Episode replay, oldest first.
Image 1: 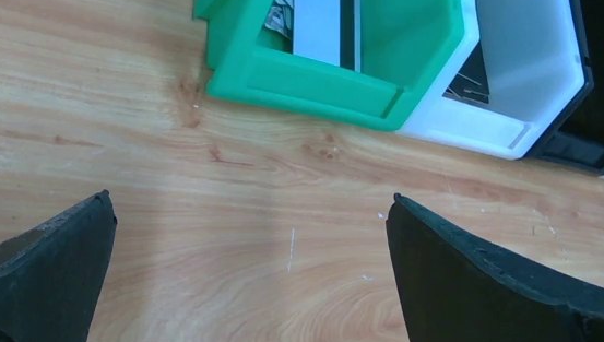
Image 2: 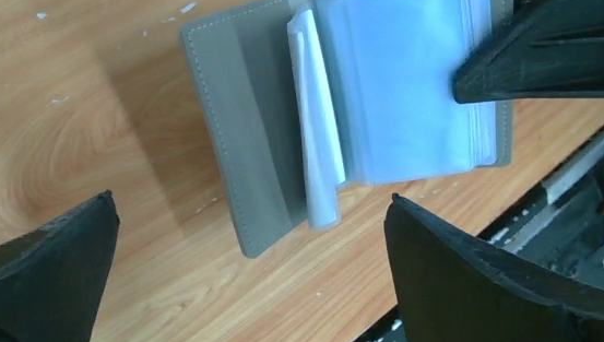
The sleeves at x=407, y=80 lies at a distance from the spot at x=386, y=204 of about one hundred one millimetres.
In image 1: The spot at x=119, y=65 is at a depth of two hundred nineteen millimetres.
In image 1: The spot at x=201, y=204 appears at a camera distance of two hundred thirty-two millimetres.
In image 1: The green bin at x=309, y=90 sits two hundred thirty-six millimetres from the camera.
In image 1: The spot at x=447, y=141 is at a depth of three hundred seven millimetres.
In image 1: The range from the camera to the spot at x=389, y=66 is two hundred eighty-one millimetres.
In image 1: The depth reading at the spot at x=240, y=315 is two hundred thirty-four millimetres.
